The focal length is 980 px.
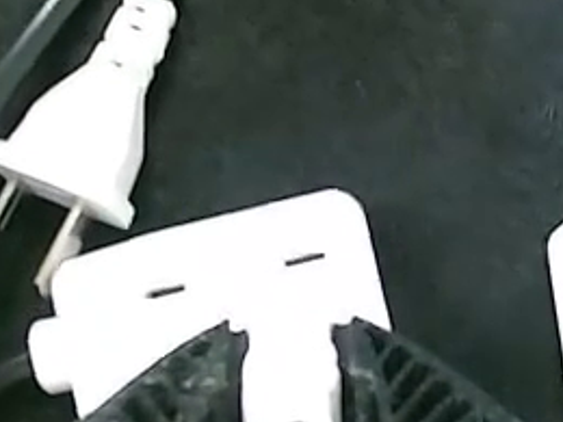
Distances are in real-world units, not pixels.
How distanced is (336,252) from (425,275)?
0.019 metres

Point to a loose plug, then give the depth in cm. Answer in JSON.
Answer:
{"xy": [94, 139], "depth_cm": 15.9}

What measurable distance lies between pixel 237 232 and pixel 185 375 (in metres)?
0.039

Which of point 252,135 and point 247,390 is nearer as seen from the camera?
point 247,390

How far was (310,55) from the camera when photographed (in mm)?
172

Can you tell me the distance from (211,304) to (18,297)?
0.120 feet

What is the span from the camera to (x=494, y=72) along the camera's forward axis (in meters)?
0.169

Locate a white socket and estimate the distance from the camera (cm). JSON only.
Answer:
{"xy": [211, 280], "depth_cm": 15.5}

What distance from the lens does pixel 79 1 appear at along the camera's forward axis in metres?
0.174

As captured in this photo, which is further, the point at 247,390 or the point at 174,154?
the point at 174,154

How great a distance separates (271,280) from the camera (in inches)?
6.07

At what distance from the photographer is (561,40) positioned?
0.554 ft

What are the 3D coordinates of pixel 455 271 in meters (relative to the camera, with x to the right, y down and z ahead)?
(0.029, 0.010, 0.165)

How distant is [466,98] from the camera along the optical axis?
169 mm

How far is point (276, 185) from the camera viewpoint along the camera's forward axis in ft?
0.555

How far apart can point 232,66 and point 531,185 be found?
0.056m

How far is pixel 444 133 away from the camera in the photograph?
168mm

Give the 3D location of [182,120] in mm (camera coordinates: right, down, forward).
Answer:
(-17, -16, 172)
